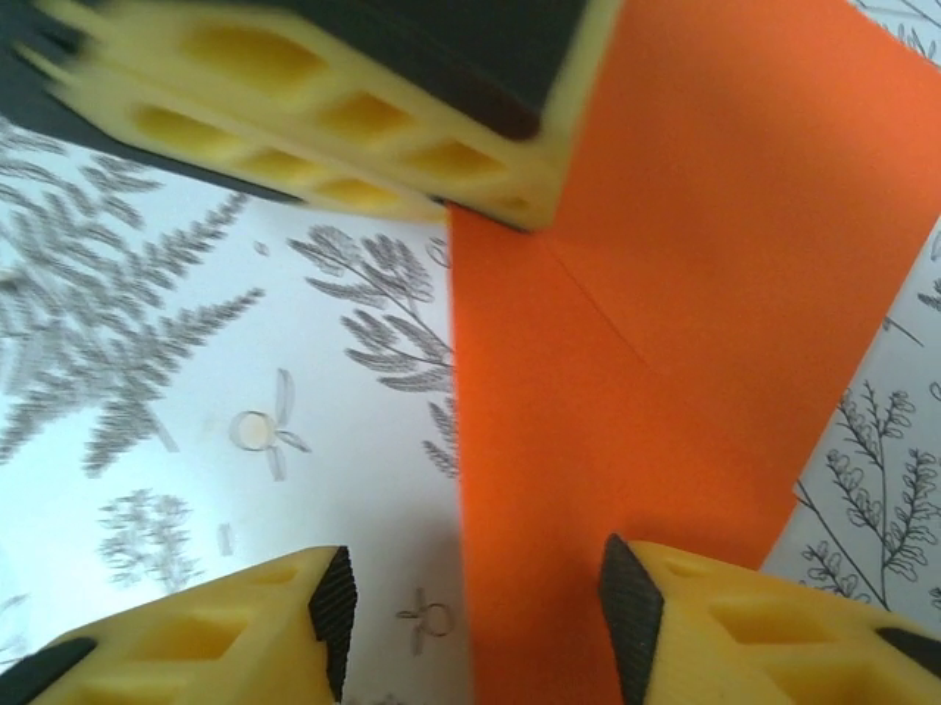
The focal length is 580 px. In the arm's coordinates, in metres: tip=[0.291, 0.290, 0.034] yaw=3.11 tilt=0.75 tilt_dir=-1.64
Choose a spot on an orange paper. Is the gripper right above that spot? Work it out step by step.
Orange paper: pixel (662, 348)
Spot straight below the gripper: (478, 566)
Error right in the picture: about 0.040 m
Error up in the picture: about 0.043 m
Picture right, in the arm's axes = (cos(yaw), sin(yaw)) = (cos(3.11), sin(3.11)) = (-1.000, 0.032)
Picture up, in the arm's axes = (-sin(yaw), cos(yaw)) = (-0.032, -1.000)
Move = error right * picture right + error up * picture up = 0.040 * (-1.000, 0.032) + 0.043 * (-0.032, -1.000) = (-0.041, -0.042) m
New position = tip + move = (0.291, 0.290) + (-0.041, -0.042) = (0.250, 0.248) m
Distance to move = sqrt((-0.041)^2 + (-0.042)^2) = 0.059 m
Lined up (within 0.02 m)? 0.059 >= 0.02, so no
